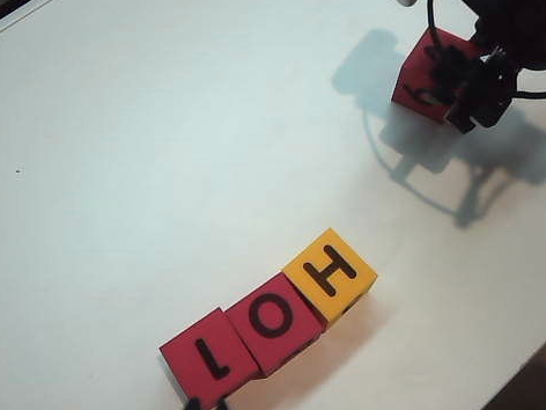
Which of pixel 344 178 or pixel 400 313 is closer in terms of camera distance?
pixel 400 313

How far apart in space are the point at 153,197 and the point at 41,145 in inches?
4.95

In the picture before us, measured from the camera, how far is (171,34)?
54.3cm

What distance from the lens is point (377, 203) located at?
0.46 m

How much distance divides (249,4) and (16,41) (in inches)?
9.71

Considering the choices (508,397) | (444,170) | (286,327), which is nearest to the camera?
(286,327)

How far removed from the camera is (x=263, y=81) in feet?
1.69

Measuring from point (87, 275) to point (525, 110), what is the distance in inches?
16.54

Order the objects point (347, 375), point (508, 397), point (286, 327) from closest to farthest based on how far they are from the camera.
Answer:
point (286, 327) → point (347, 375) → point (508, 397)

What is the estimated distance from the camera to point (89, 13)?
1.831 ft

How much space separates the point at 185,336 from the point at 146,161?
18.5 cm

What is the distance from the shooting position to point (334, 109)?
0.50m

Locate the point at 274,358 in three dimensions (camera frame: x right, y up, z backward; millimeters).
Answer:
(1, -106, -363)

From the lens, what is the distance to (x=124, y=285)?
0.44 m

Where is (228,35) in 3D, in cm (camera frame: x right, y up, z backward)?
(-4.6, 17.4, -54.0)

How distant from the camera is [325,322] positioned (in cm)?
37.9

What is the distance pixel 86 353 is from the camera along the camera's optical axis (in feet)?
1.38

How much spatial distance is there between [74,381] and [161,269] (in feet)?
0.36

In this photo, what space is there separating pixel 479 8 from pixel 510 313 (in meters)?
0.23

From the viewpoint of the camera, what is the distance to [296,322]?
1.225 ft

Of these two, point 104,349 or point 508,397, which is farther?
point 508,397

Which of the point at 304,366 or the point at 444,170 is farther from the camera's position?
the point at 444,170

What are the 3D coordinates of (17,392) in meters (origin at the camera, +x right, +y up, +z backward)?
(-0.201, -0.148, -0.410)
